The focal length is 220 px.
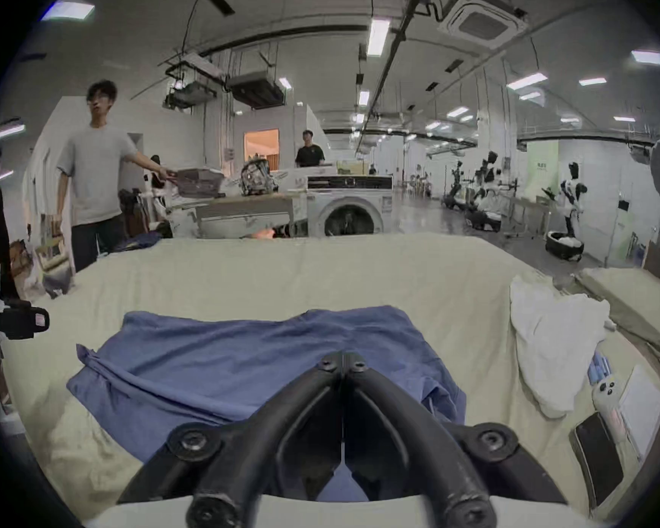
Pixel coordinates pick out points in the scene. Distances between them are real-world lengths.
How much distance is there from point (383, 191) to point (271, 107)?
604.8 cm

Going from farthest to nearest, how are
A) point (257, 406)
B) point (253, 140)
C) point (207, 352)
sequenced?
point (253, 140) > point (207, 352) > point (257, 406)

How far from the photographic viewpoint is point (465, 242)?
2.683 feet

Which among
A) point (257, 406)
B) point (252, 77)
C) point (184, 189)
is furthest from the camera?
point (252, 77)

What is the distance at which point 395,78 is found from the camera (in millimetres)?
5473

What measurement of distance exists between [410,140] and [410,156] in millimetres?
580

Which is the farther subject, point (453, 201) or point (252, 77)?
point (453, 201)

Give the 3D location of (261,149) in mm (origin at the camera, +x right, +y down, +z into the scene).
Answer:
(-2093, -3430, 5717)

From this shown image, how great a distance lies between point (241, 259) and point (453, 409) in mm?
719

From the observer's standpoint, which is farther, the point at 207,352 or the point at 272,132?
the point at 272,132

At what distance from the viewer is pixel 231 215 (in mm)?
1463

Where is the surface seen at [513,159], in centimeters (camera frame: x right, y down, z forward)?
(532.1, -302.4, 423.4)

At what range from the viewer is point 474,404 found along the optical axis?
0.679 ft

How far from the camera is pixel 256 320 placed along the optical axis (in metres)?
0.39

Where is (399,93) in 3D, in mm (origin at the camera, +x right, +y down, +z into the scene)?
(2385, -5991, 5757)

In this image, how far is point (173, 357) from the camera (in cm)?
29.5

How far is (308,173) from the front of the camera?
105.51 inches

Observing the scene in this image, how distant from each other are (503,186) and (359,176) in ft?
12.00

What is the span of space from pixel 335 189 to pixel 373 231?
0.39m

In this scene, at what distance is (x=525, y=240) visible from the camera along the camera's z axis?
286.9cm

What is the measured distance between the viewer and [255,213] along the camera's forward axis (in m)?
1.48

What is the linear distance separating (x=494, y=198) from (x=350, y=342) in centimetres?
453.7
